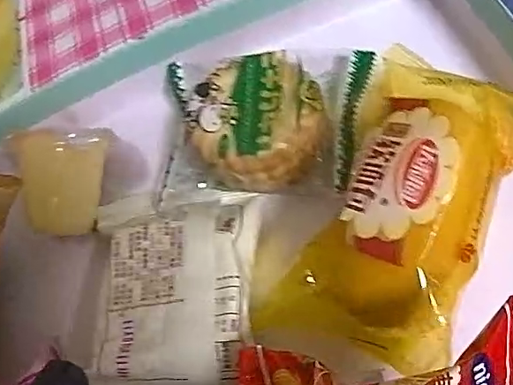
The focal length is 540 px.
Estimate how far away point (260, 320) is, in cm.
16.5
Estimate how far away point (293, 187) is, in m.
0.197
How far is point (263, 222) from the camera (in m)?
0.198
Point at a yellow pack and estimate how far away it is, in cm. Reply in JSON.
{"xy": [408, 220], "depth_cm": 14.2}
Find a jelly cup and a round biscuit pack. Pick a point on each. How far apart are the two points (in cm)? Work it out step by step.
Jelly cup: at (59, 179), depth ≈ 18.4 cm
Round biscuit pack: at (252, 122), depth ≈ 18.9 cm
Offset in the image plane ≈ 7.4 cm
Depth offset = 18.9 − 18.4 = 0.5 cm
Straight-line distance = √(offset in the image plane² + depth offset²) = √(7.4² + 0.5²) = 7.4 cm
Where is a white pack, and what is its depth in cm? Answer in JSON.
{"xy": [169, 290], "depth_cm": 16.7}
